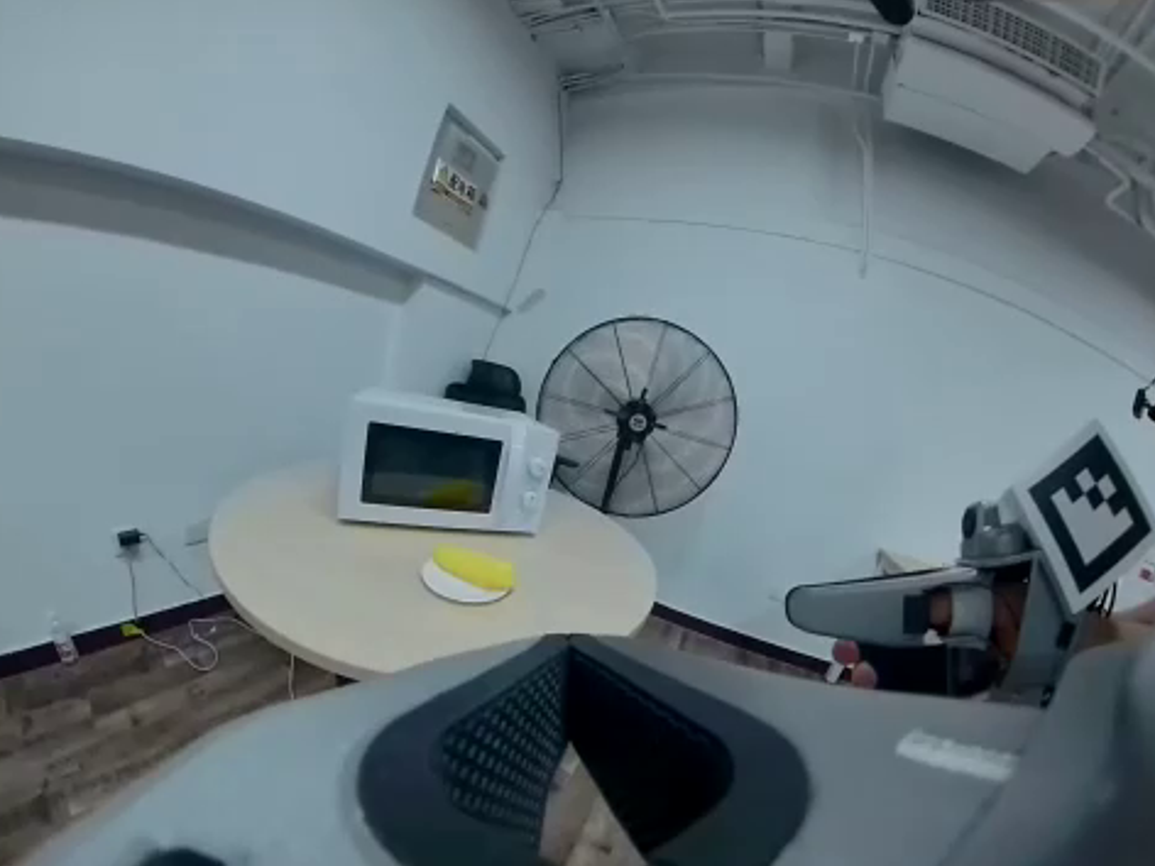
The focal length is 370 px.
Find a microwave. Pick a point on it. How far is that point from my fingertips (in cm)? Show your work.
Where the fingertips would meet: pixel (584, 629), depth ≈ 11.0 cm
Microwave: pixel (422, 458), depth ≈ 70.9 cm
Ahead = object depth - fingertip depth = 70.9 - 11.0 = 59.9 cm
Right of the fingertips ≈ -28.1 cm
Down from the fingertips ≈ -5.6 cm
Total distance = √(ahead² + right² + down²) = √(59.9² + (-28.1)² + (-5.6)²) = 66.4 cm
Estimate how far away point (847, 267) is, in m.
1.399
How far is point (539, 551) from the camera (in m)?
0.792
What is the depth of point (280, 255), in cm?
102.1
